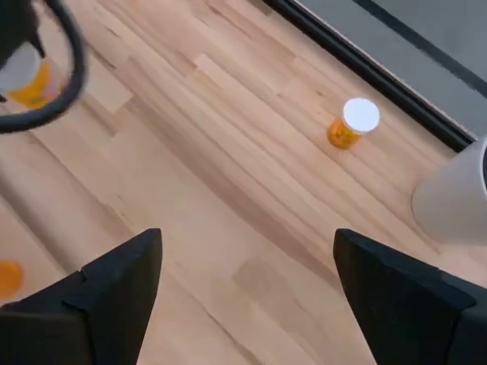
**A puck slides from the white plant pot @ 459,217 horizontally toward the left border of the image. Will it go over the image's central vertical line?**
Yes.

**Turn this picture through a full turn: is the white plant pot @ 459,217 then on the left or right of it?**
Right.

